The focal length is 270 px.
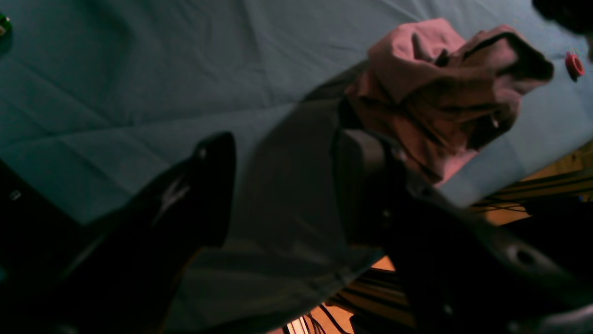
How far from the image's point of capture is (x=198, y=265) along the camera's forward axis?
0.689 feet

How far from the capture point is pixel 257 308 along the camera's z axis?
0.714 feet

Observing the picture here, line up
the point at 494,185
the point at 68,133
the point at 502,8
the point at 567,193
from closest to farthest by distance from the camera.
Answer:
the point at 68,133 < the point at 494,185 < the point at 502,8 < the point at 567,193

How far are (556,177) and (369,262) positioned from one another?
34.32 inches

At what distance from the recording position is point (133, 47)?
0.768 ft

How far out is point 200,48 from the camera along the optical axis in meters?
0.26

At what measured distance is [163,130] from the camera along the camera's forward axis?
22.6 centimetres

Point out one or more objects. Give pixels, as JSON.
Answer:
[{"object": "crumpled shirt", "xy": [435, 90]}]

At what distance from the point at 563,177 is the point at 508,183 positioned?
0.64 metres

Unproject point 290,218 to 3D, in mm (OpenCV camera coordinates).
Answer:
(-6, 47, 245)

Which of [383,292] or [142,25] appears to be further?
[383,292]

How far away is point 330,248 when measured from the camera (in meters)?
0.25

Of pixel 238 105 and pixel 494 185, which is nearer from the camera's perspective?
pixel 238 105

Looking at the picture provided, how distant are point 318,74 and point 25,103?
0.819ft

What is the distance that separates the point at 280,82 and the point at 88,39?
165 millimetres

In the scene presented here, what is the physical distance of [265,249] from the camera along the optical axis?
9.11 inches

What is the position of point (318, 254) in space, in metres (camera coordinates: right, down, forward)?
(0.021, 0.081, 0.246)

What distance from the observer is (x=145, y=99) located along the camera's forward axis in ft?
0.74
